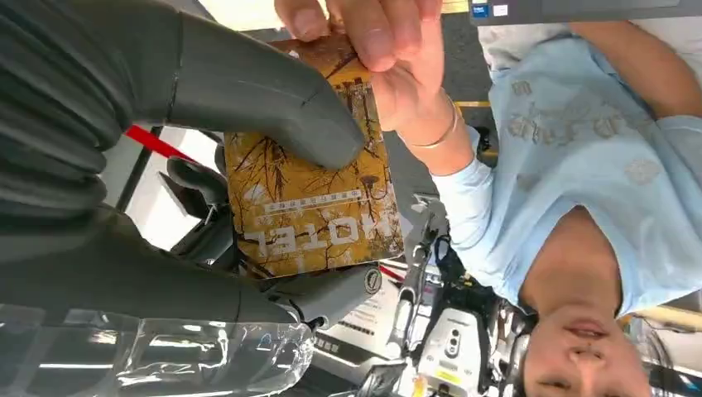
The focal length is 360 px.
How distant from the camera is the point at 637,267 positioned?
1.857ft

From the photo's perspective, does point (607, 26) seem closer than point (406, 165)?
Yes

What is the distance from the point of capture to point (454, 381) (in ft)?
5.328

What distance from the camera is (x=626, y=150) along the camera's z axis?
59.1 cm

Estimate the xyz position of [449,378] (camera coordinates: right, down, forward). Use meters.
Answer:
(0.447, 0.817, 1.635)

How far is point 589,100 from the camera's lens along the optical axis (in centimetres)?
65.0

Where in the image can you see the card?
(311, 194)

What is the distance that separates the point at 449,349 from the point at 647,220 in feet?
4.231

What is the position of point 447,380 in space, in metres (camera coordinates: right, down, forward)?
(0.440, 0.828, 1.634)

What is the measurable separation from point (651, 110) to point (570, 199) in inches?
8.58

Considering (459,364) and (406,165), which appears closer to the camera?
(459,364)

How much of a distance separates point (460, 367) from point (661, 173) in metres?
1.339

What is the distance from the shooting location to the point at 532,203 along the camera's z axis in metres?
0.638

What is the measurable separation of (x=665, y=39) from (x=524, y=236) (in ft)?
1.244

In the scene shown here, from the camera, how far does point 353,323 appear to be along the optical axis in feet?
23.453

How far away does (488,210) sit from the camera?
0.674 meters

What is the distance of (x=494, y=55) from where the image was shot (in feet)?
2.384

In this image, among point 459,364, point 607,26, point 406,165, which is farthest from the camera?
point 406,165
